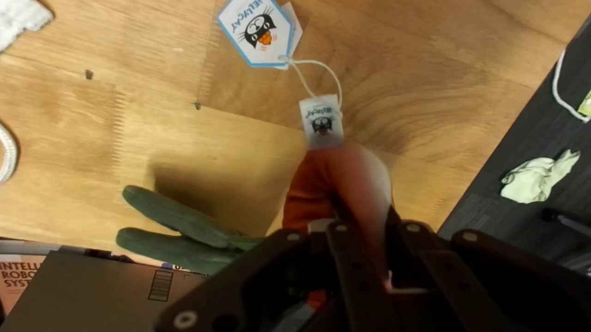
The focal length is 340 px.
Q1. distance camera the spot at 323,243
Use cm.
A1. 12.4

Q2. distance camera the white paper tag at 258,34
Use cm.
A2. 20.6

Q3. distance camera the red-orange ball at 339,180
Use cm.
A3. 14.6

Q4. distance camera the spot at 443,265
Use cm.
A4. 9.8

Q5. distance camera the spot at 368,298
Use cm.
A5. 8.3

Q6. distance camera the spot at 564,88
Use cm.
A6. 162.5

